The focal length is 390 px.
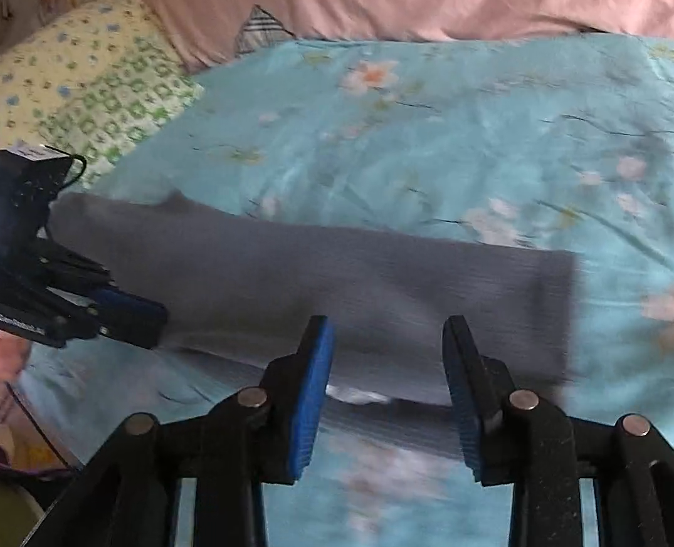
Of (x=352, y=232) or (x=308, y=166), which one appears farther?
(x=308, y=166)

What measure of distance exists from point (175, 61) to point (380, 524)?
3.230 feet

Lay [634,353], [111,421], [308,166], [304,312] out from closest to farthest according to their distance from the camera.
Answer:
[634,353], [304,312], [111,421], [308,166]

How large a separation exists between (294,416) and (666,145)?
344 millimetres

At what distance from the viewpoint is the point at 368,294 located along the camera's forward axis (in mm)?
218

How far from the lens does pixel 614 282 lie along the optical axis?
182 millimetres

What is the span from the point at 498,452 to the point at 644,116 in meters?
0.374

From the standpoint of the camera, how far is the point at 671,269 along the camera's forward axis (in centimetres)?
16.7

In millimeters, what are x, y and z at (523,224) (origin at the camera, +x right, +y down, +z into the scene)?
(128, -32, 243)

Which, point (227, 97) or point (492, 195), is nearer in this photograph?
point (492, 195)

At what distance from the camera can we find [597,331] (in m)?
0.167

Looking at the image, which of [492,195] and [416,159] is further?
[416,159]

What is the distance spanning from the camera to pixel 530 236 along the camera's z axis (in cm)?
23.2

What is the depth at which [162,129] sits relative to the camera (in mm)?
717

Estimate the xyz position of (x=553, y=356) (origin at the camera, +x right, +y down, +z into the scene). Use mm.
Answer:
(99, 41, 157)

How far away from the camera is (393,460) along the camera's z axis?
0.161 m

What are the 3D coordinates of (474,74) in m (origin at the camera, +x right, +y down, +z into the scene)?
(0.180, -0.265, 0.442)

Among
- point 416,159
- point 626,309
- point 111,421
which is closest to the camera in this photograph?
point 626,309

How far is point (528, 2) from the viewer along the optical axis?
1.374 feet

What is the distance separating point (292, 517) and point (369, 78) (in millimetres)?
565

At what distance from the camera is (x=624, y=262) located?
0.187 meters

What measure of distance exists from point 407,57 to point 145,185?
46.4 cm

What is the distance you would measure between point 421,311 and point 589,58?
45.3 cm
